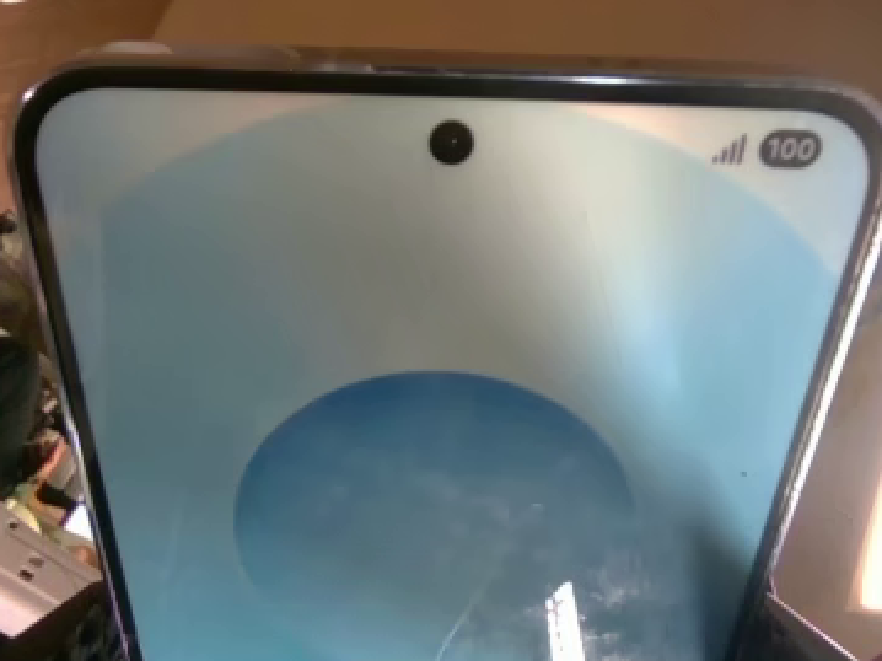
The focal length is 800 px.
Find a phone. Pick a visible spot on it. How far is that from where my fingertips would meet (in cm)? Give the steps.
Where the fingertips would meet: pixel (423, 623), depth ≈ 9.5 cm
Phone: pixel (455, 298), depth ≈ 6.9 cm
Forward = object depth - fingertip depth = 6.9 - 9.5 = -2.6 cm
Right of the fingertips ≈ 0.3 cm
Down from the fingertips ≈ -3.7 cm
Total distance = sqrt(forward^2 + right^2 + down^2) = sqrt((-2.6)^2 + 0.3^2 + (-3.7)^2) = 4.5 cm
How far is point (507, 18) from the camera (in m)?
0.806
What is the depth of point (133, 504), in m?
0.079
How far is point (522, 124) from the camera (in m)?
0.063
